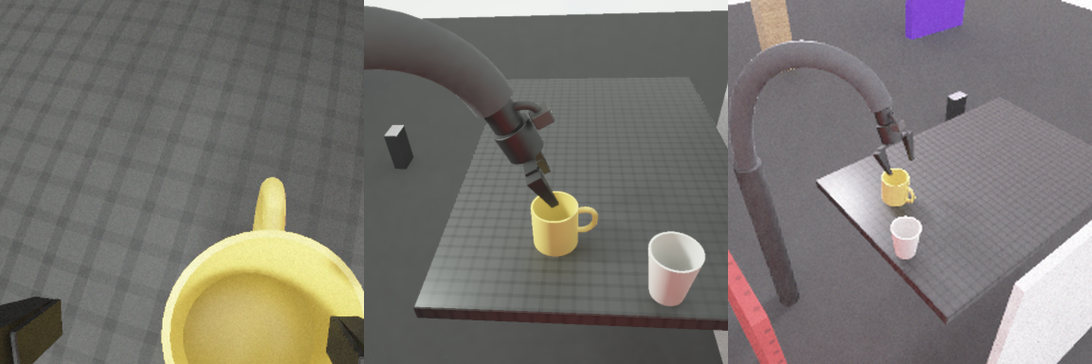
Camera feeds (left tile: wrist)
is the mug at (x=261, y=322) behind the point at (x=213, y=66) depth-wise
No
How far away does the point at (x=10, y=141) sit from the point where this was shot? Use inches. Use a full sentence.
The range from the camera to the point at (x=10, y=141) is 10.8 in.
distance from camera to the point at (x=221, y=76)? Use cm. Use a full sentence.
The depth of the point at (x=221, y=76) is 28.5 cm.
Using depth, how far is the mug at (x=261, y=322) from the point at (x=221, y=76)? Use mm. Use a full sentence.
A string stretched from the mug at (x=261, y=322) to the point at (x=221, y=76) would measure 175 mm.
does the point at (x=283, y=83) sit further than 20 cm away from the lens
Yes
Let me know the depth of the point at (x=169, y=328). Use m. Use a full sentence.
The distance between the lens and the point at (x=169, y=328) is 0.140 m.
